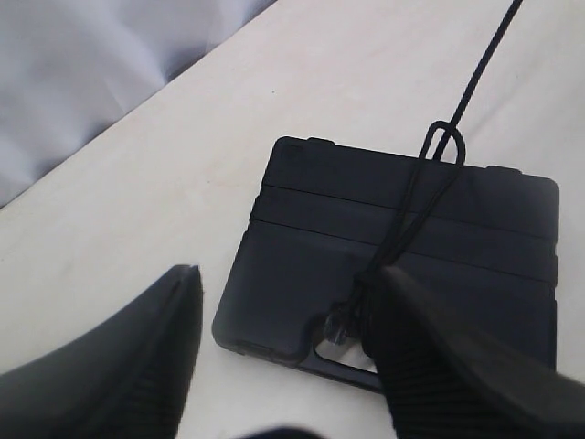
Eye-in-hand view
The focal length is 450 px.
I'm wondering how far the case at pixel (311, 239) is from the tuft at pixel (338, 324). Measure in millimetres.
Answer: 84 millimetres
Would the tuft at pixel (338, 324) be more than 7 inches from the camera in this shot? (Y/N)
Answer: Y
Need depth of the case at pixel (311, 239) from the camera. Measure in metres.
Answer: 0.409 metres
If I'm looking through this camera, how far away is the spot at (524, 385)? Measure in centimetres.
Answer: 7.2 centimetres
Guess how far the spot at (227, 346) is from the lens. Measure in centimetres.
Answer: 38.2 centimetres
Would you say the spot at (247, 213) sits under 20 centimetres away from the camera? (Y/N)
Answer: N
